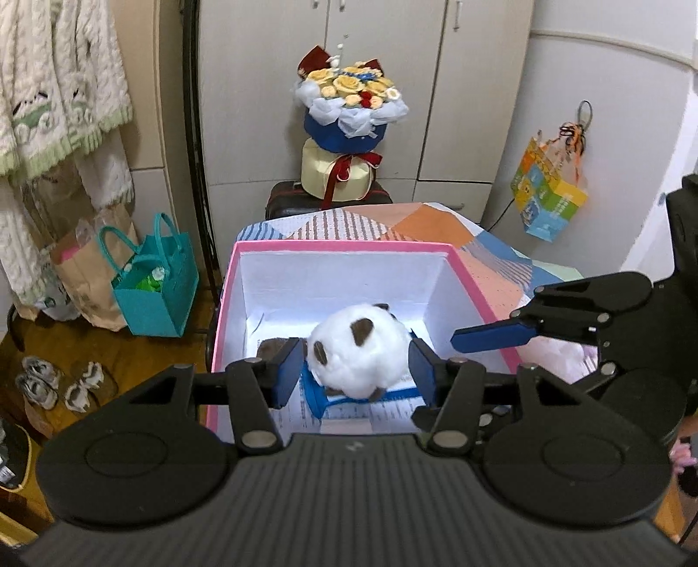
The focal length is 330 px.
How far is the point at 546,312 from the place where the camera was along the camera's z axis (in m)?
0.166

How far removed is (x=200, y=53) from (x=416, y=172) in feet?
2.587

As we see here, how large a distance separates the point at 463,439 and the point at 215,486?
5.0 cm

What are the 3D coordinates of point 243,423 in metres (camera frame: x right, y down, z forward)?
(-0.025, 0.036, 0.066)

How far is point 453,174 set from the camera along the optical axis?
3.625ft

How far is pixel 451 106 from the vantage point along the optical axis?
93.5 cm

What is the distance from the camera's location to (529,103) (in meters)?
0.929

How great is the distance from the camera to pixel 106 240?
0.771 m

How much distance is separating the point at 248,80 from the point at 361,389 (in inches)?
33.44

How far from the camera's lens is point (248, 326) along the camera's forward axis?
31.8cm

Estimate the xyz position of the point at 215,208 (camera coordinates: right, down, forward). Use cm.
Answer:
(-44.2, -19.2, 97.5)

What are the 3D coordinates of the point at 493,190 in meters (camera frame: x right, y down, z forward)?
(0.581, -0.320, 1.225)

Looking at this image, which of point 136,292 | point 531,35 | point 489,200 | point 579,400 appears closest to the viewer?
point 579,400

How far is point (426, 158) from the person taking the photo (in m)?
1.043

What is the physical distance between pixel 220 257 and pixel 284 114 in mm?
556

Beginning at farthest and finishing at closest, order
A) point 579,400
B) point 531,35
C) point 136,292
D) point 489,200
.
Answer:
point 489,200
point 531,35
point 136,292
point 579,400

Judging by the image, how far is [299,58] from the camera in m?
0.750

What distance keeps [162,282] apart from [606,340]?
0.963 meters

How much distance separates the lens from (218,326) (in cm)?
19.7

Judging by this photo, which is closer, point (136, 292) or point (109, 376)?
point (136, 292)

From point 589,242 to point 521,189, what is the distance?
0.915 feet

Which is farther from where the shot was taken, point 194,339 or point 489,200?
point 489,200

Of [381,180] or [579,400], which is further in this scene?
[381,180]
